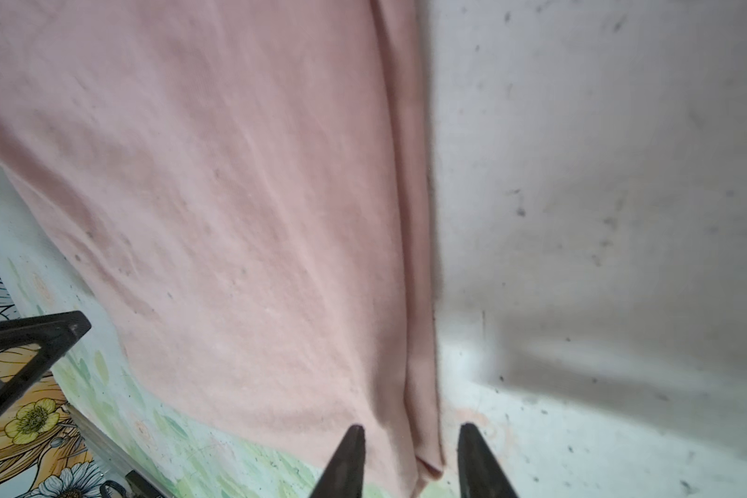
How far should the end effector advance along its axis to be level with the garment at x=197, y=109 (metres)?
0.046

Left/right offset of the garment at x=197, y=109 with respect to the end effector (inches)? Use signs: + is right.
-2.5

